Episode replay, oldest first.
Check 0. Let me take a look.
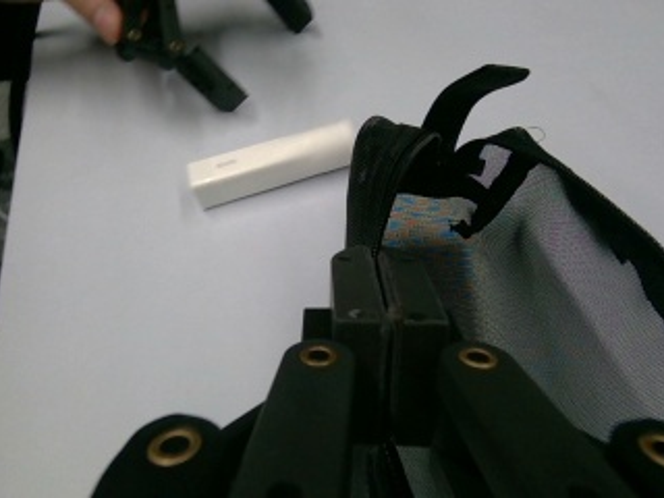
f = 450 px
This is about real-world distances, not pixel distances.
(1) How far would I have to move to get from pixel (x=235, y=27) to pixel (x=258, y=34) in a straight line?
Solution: 21 mm.
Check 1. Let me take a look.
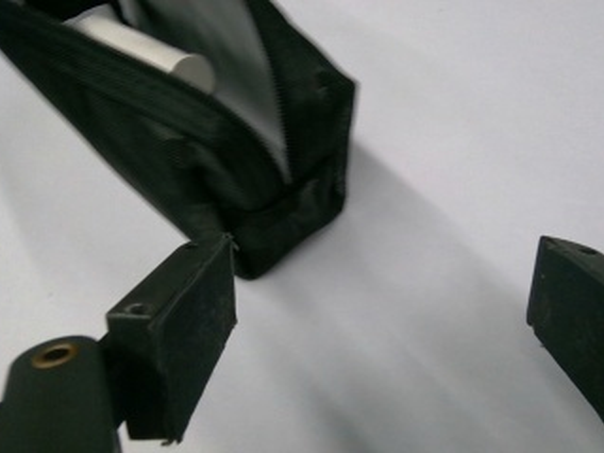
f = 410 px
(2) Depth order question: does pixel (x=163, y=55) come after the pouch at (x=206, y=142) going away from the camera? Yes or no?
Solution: Yes.
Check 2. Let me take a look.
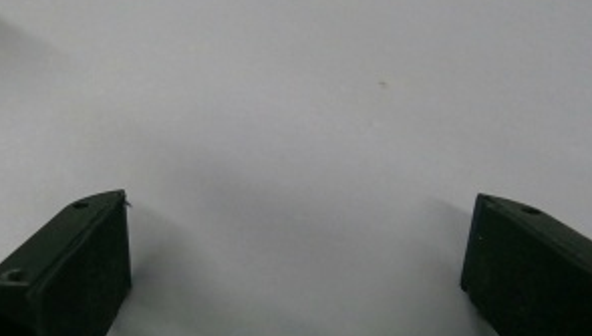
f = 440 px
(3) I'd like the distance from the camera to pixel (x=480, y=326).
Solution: 96 mm.
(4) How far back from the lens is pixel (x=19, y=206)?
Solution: 105 mm.
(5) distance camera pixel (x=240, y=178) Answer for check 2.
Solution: 115 mm.
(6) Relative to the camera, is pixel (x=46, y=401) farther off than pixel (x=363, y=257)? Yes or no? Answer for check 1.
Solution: No.
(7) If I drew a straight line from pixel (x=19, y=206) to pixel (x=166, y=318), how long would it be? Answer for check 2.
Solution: 50 mm.
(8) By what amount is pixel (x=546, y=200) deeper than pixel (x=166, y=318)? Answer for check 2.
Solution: 25 mm.
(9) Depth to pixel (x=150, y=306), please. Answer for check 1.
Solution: 68 mm.
